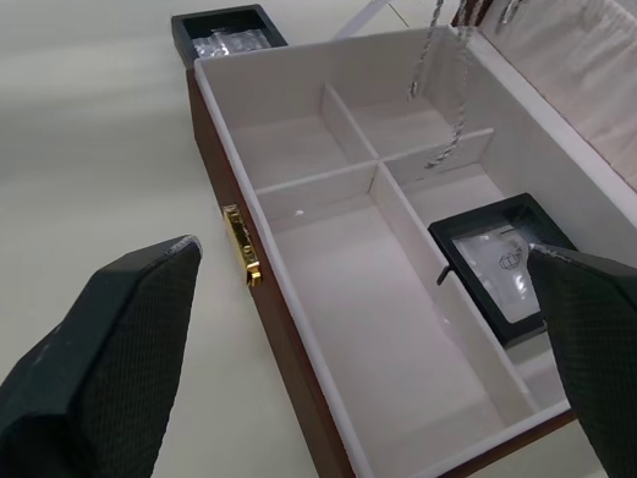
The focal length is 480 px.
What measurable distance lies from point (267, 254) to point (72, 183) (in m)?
0.143

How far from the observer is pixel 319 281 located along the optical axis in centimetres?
24.0

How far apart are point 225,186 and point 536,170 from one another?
0.169 meters

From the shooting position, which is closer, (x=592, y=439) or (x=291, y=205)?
(x=592, y=439)

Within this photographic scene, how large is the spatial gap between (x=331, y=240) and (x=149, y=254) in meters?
0.174

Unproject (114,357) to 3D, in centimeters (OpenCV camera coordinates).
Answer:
(-2.7, 1.5, 6.3)

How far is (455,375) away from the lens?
218mm

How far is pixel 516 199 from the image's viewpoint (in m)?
0.264

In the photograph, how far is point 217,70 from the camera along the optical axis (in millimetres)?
263

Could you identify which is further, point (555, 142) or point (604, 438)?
point (555, 142)

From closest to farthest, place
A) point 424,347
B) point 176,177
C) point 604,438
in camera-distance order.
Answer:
1. point 604,438
2. point 424,347
3. point 176,177

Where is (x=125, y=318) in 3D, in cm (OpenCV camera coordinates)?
(-2.7, 1.1, 6.7)

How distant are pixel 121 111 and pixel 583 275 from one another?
11.42 inches

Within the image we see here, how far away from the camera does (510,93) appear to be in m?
0.265

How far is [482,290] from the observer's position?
0.231m

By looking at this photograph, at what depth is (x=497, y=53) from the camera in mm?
289

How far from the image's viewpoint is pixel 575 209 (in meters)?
0.244
